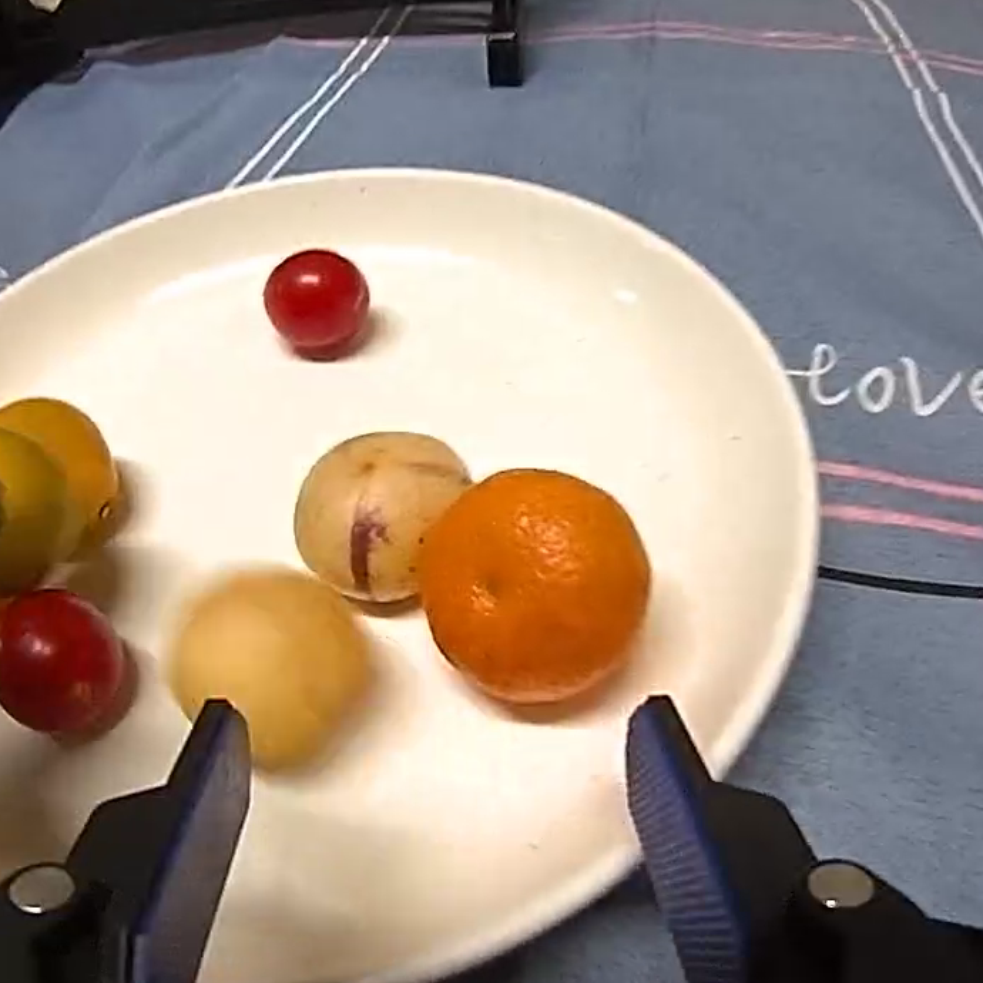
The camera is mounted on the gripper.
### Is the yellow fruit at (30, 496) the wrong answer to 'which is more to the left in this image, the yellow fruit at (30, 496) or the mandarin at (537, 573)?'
No.

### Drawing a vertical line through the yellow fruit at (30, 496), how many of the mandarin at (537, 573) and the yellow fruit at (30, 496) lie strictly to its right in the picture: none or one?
One.

